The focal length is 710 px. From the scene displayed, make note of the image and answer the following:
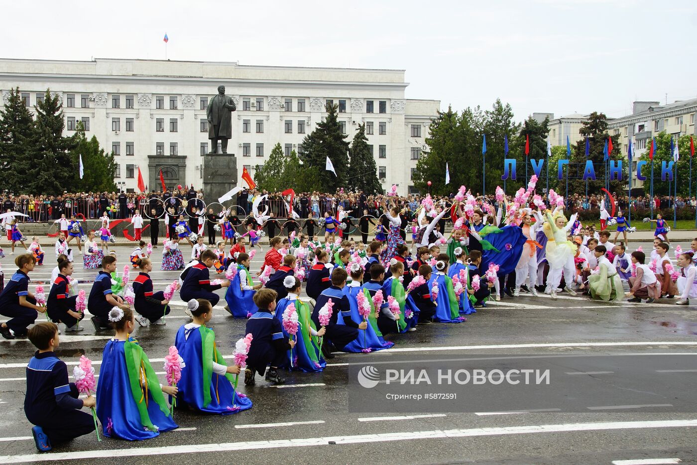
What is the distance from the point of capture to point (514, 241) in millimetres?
16203

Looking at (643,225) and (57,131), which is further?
(57,131)

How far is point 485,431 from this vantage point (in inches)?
281

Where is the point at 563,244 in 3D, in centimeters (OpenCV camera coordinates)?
(502, 28, 1655)

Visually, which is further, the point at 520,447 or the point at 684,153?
the point at 684,153

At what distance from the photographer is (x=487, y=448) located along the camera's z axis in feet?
21.8

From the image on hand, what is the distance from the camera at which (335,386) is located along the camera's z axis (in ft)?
28.8

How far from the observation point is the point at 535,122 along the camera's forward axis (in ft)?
259

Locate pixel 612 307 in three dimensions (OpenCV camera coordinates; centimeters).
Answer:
(573, 162, 1537)

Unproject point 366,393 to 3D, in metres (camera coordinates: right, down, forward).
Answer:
(0.22, 1.93, 8.48)

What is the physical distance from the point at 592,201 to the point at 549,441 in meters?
46.3

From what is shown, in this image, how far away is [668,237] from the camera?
34750mm

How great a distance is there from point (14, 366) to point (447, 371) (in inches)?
235

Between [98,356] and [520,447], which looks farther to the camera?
[98,356]

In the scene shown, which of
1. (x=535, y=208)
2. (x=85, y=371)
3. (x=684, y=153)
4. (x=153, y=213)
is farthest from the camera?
(x=684, y=153)

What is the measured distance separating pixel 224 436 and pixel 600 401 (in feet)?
14.0

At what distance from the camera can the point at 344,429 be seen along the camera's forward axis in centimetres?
719

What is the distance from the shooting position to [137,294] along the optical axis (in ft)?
41.0

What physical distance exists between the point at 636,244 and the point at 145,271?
2535cm

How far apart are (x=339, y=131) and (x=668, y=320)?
2661 inches

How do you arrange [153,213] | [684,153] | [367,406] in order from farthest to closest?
1. [684,153]
2. [153,213]
3. [367,406]

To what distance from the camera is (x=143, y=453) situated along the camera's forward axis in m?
6.59

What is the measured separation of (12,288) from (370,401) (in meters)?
6.52
